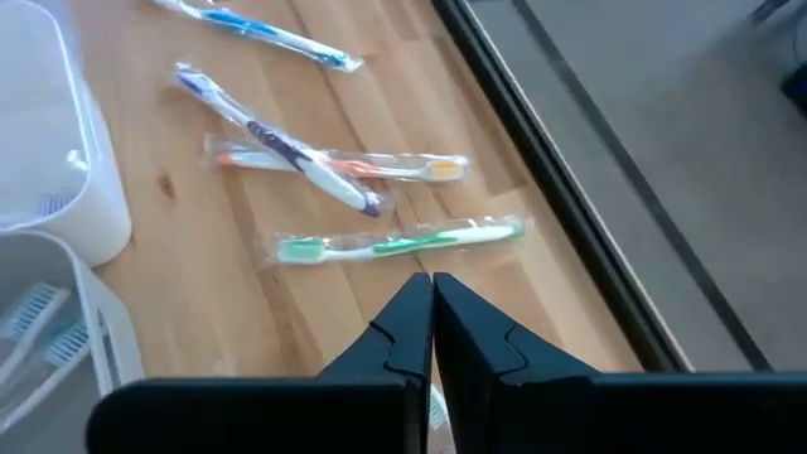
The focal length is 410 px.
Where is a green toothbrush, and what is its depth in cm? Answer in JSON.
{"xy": [304, 251], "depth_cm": 27.9}
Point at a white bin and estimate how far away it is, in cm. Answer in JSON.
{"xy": [68, 175], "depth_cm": 26.4}
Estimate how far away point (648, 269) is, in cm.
139.6
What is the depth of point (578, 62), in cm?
172.9
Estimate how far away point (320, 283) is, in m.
0.279
